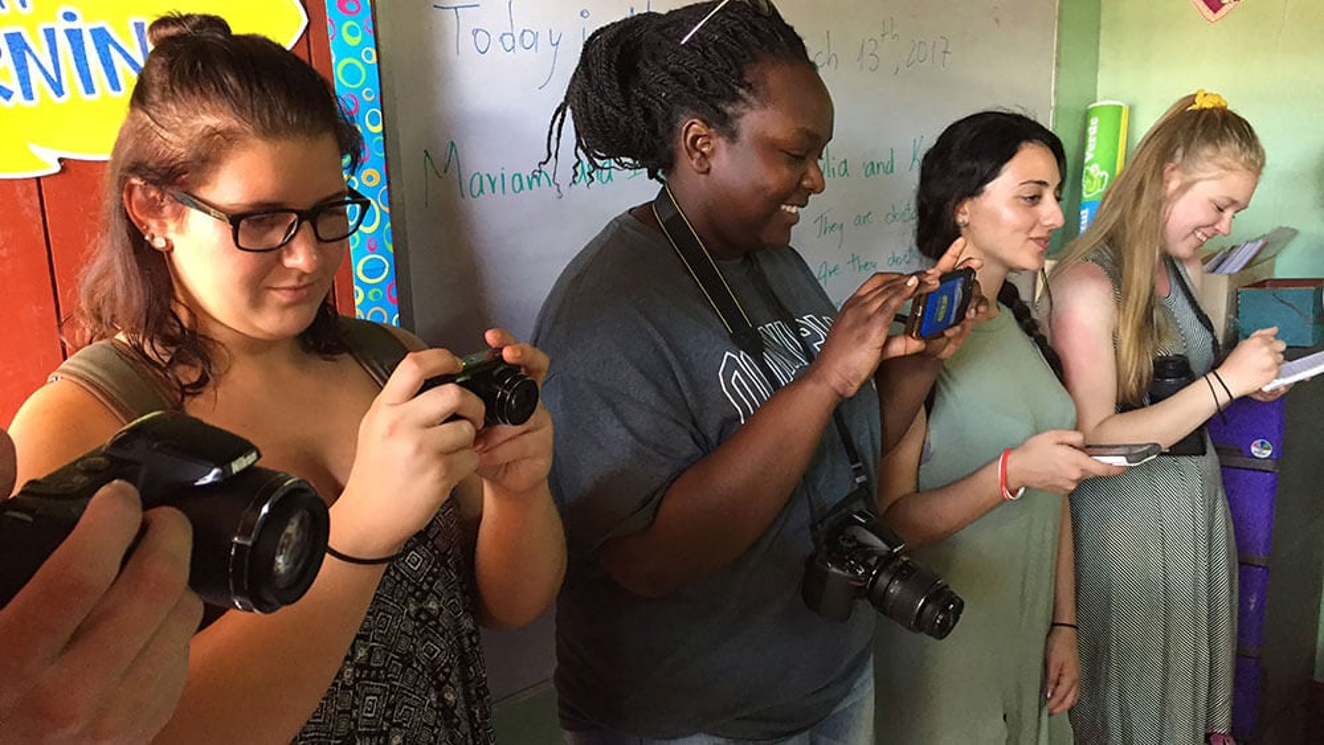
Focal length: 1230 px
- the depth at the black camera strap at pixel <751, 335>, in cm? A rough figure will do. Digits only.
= 107
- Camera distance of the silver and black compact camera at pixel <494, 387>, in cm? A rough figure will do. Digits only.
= 81
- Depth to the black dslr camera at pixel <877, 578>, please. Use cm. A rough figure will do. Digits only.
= 107
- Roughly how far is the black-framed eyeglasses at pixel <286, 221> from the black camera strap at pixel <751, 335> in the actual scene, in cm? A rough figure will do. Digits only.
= 42
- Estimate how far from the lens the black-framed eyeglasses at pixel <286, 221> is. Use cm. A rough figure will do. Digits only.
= 82
